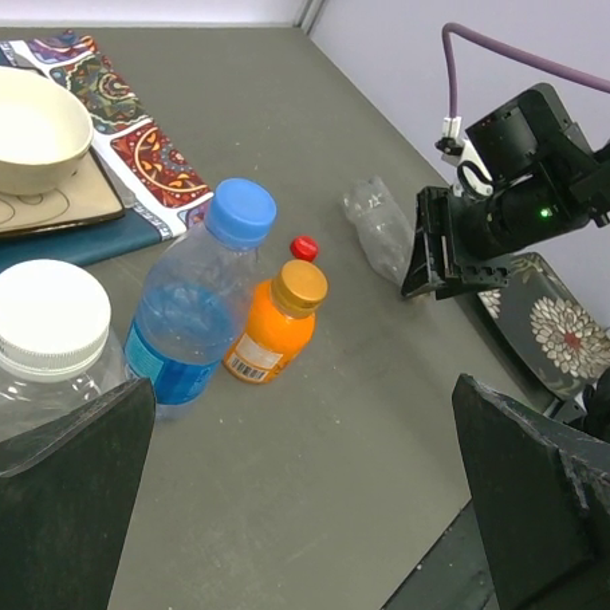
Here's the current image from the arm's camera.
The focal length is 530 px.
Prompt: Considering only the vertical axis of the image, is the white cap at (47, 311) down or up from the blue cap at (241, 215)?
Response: down

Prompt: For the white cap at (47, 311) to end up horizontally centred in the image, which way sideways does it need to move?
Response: right

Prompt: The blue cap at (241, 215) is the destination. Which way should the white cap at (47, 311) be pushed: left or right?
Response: right

